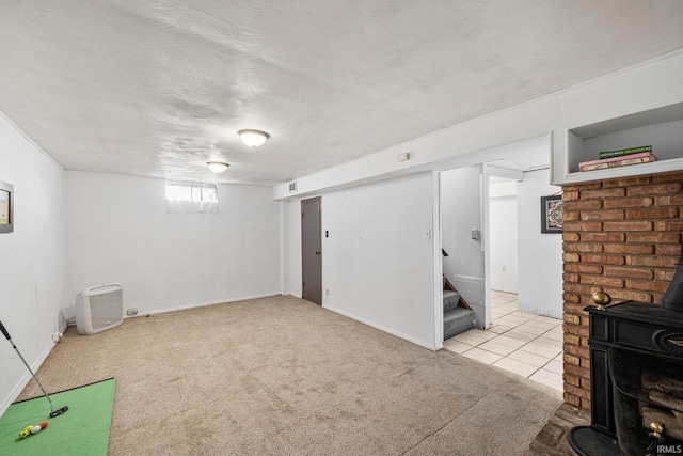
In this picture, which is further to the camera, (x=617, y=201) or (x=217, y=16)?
(x=617, y=201)

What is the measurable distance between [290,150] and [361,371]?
257cm

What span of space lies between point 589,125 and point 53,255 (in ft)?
19.2

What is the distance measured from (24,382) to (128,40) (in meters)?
3.31

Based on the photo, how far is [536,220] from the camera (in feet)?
15.7

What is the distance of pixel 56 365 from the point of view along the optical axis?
3275 millimetres

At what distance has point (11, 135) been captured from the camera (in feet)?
8.87

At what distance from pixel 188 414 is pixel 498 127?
3393mm

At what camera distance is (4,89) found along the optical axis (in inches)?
80.1

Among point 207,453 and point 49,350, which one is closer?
point 207,453

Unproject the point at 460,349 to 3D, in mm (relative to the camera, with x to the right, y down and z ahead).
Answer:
(1393, 1424, 3580)

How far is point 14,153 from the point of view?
2.79 meters

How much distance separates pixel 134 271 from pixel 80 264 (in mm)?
725

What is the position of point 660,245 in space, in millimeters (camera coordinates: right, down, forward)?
(2015, 108, 1935)

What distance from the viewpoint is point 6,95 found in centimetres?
213

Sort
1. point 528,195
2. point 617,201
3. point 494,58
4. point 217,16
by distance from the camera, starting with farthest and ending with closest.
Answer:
point 528,195 → point 617,201 → point 494,58 → point 217,16

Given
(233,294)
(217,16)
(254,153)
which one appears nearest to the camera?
(217,16)

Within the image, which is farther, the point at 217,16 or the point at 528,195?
the point at 528,195

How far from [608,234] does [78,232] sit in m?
6.50

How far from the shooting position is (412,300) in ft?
12.7

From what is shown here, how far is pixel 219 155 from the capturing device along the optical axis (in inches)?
153

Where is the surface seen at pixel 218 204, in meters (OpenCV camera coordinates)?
(-2.42, -0.46, 6.00)

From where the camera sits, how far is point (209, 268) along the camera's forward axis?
5.89 metres
